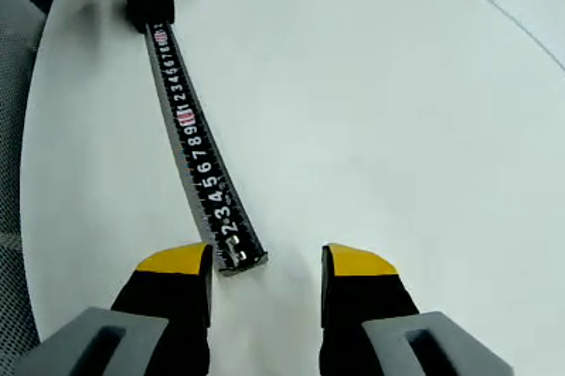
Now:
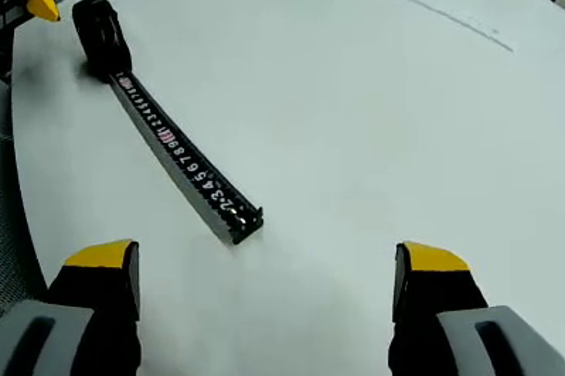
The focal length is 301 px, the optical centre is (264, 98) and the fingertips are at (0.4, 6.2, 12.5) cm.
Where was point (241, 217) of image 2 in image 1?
[241, 250]
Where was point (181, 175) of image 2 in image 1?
[188, 174]
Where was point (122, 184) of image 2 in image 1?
[124, 162]
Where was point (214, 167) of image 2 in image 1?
[228, 175]
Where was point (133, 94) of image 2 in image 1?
[165, 53]
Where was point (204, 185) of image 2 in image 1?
[211, 196]
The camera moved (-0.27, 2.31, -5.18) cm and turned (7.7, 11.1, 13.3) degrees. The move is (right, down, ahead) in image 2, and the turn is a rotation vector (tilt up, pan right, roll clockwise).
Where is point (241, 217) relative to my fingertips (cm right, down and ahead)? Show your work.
In image 1: (241, 250)
Lens distortion: noticeable, but triangulation still works here
Corrected for the turn = (241, 250) rotated by (-7.7, -11.1, -13.3) degrees = (222, 318)
Shift in y = 318 - 217 = 101 px
Pixels from centre = 318 - 98 = 220 px
Depth = (focal length * move down - pixels from centre * move ahead) / shift = (301 * 2.31 - 220 * (-5.18)) / 101 = (695.31 - (-1139.6)) / 101 = 1834.91 / 101 = 18.2 cm
Right of the camera ~ -1.5 cm
Down from the camera ~ 7.6 cm
Offset = (right, down, depth) - fingertips = (-1.5, 7.6, 18.2) - (0.4, 6.2, 12.5) = (-1.9, 1.4, 5.7) cm
Between the fingers? no
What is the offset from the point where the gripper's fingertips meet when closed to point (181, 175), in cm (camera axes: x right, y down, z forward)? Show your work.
In image 1: (188, 174)
Lens distortion: small
Corrected for the turn = (188, 174) rotated by (-7.7, -11.1, -13.3) degrees = (144, 250)
Shift in y = 250 - 175 = 75 px
Pixels from centre = 250 - 98 = 152 px
Depth = (focal length * move down - pixels from centre * move ahead) / shift = (301 * 2.31 - 152 * (-5.18)) / 75 = (695.31 - (-787.36)) / 75 = 1482.67 / 75 = 19.8 cm
Right of the camera ~ -5.7 cm
Down from the camera ~ 5.3 cm
Offset = (right, down, depth) - fingertips = (-5.7, 5.3, 19.8) - (0.4, 6.2, 12.5) = (-6.1, -0.9, 7.3) cm
Between the fingers? no
